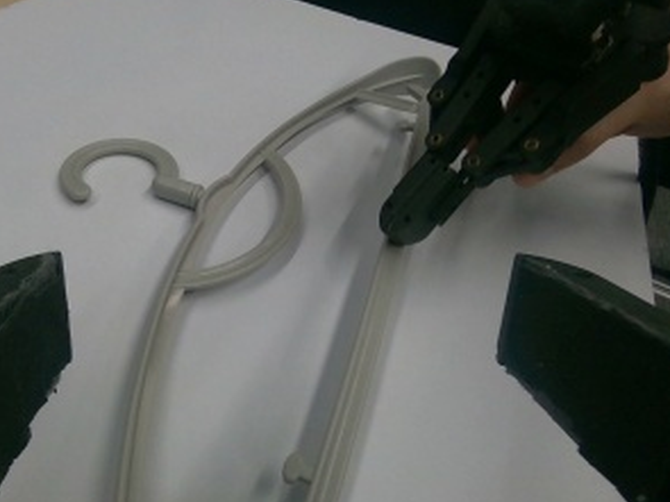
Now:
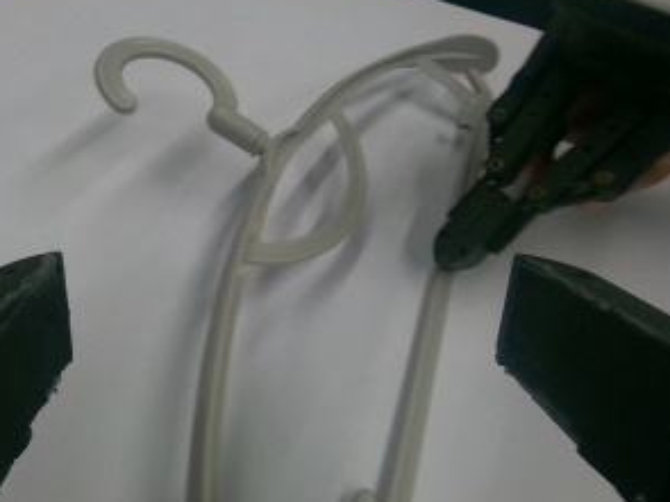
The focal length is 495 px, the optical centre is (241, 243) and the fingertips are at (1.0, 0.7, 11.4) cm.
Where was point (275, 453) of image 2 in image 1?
[201, 438]
